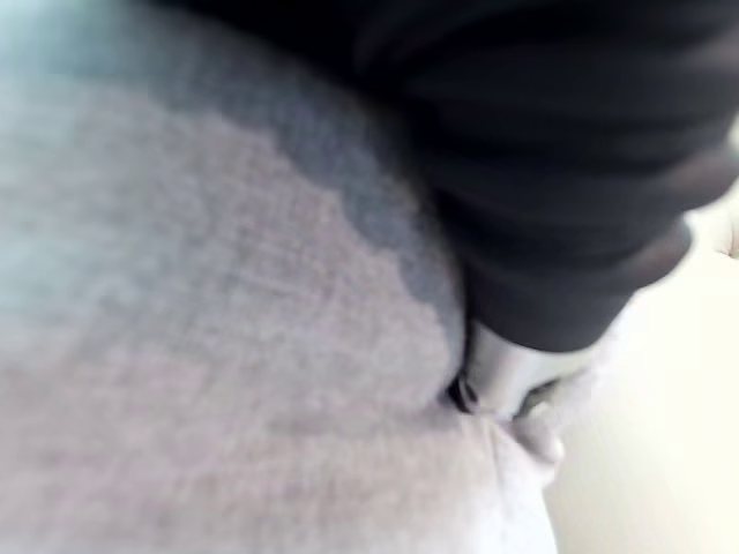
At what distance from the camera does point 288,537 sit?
0.160ft

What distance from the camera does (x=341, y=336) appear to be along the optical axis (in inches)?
2.20

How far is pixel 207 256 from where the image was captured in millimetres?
47

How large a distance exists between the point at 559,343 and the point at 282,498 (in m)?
0.054

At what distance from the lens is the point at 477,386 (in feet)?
0.251

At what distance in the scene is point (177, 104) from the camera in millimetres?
47

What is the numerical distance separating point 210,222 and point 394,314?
0.032 metres

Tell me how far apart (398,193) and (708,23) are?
0.041 metres

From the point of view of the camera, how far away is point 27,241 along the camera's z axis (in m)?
0.038

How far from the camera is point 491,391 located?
2.99 inches

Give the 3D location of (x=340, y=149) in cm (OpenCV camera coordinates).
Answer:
(-0.6, -2.3, 5.7)

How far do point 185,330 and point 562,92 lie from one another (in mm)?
51

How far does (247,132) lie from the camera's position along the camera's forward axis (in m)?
0.051

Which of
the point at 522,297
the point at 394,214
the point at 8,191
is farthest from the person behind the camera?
the point at 394,214

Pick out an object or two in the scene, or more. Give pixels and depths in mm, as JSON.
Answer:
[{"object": "grey cloth", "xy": [231, 346], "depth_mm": 48}]

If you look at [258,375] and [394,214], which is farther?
[394,214]

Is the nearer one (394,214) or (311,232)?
(311,232)

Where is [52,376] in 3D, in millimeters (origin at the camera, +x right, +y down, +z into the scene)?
(-35, 10, 38)
